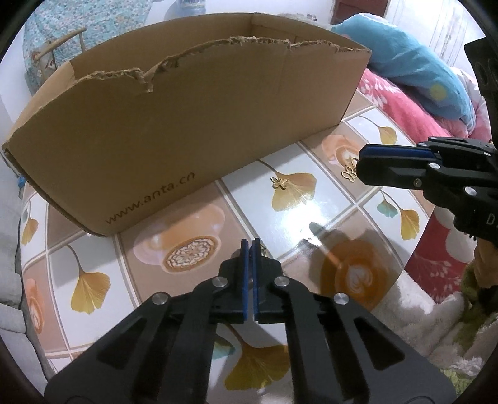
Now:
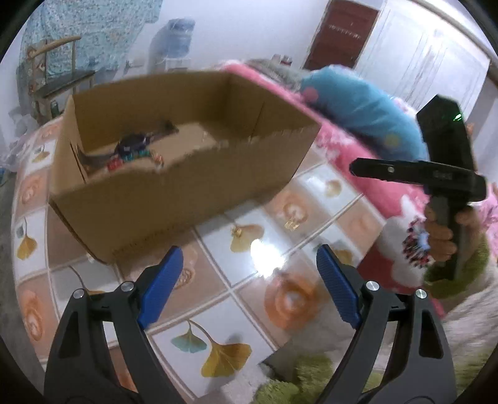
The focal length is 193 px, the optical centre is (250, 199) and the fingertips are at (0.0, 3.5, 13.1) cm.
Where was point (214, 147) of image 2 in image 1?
[234, 38]
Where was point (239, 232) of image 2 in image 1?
[283, 183]
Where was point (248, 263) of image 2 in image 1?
[296, 225]
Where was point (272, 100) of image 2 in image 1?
[304, 32]
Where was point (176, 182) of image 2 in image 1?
[179, 99]
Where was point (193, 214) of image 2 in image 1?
[215, 159]
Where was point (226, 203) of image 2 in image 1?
[262, 145]
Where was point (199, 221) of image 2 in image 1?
[228, 170]
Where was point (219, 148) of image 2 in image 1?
[242, 40]
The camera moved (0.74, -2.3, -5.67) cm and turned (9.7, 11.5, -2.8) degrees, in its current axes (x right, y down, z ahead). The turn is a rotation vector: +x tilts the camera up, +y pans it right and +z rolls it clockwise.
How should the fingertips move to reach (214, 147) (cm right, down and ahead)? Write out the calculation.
In image 1: (234, 38)
Lens distortion: too large to triangulate
Estimated depth: about 12.5 cm
Right of the camera = (x - centre x) * depth / focal length = (214 - 250) * 12.5 / 193 = -2.3 cm
Down from the camera = (y - centre y) * depth / focal length = (147 - 199) * 12.5 / 193 = -3.4 cm
From the fingertips = (right, down, depth) - fingertips = (-2.3, -3.4, 12.5) - (0.0, 3.5, 13.1) = (-2.3, -6.9, -0.6) cm
Between the fingers? no
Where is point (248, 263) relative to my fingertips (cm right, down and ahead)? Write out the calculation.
In image 1: (296, 225)
Lens distortion: small
Corrected for the turn = (296, 225) rotated by (-9.7, -11.5, 2.8) degrees = (255, 260)
Parallax in x = 255 - 248 = 7 px, too small to triangulate
Estimated depth: about 19.1 cm
Right of the camera: about -0.2 cm
Down from the camera: about 6.6 cm
From the fingertips = (right, down, depth) - fingertips = (-0.2, 6.6, 19.1) - (0.0, 3.5, 13.1) = (-0.2, 3.1, 6.0) cm
Between the fingers? no
